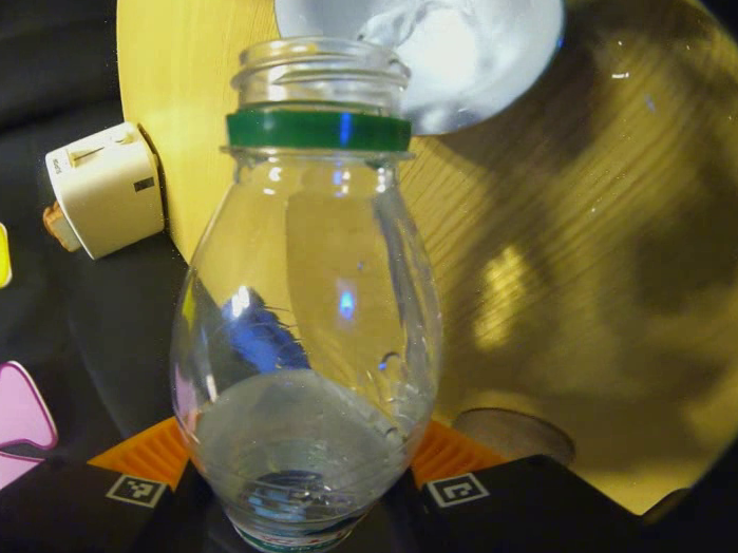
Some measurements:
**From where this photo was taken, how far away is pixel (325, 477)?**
6.9 centimetres

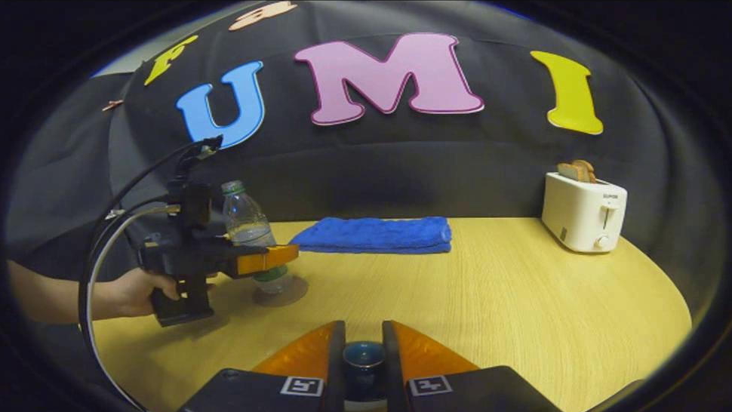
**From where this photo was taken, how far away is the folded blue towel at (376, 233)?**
51.8 centimetres

